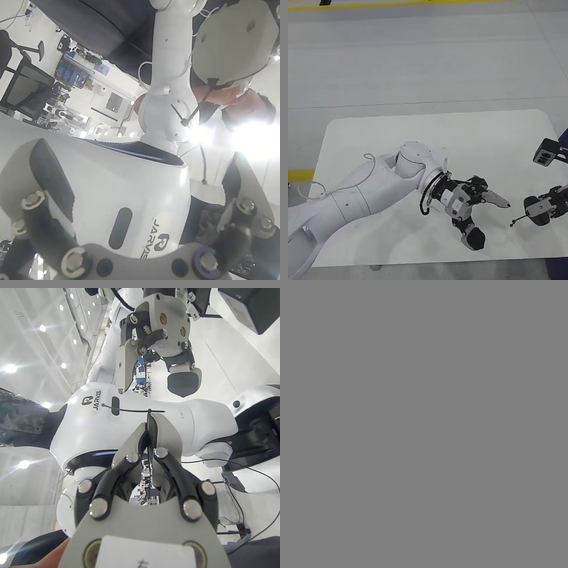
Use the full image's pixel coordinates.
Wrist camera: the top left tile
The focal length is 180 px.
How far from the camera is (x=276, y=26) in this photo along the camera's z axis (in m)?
0.091

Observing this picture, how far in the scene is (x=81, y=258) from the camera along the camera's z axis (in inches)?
2.14

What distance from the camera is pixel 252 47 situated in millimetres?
93

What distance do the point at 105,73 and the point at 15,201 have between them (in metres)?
5.620

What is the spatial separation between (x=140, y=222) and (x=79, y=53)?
5.437 metres

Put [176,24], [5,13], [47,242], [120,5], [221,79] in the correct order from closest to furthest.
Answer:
[47,242], [221,79], [176,24], [120,5], [5,13]

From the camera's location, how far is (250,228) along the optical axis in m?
0.076

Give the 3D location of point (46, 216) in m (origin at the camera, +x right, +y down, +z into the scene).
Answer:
(-0.036, 0.030, 0.067)

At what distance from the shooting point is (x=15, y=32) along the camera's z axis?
2.094 m

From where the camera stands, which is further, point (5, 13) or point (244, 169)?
point (5, 13)

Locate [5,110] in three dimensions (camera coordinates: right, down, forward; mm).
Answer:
(-937, -205, 1238)

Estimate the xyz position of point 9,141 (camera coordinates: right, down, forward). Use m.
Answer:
(-0.205, 0.003, 0.278)

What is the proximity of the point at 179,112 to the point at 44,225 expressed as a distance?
345mm

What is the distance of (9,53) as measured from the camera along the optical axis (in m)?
1.273

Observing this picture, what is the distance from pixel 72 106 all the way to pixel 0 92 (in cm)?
343.0

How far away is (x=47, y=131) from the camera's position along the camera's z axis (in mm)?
339

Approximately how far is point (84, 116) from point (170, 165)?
513.8cm

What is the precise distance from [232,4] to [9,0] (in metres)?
2.389

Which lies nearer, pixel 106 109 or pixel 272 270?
pixel 272 270

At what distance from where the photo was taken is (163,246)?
0.298m

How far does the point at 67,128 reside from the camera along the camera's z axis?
4.804 meters

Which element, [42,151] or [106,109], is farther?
[106,109]

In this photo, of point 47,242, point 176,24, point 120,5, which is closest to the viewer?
point 47,242
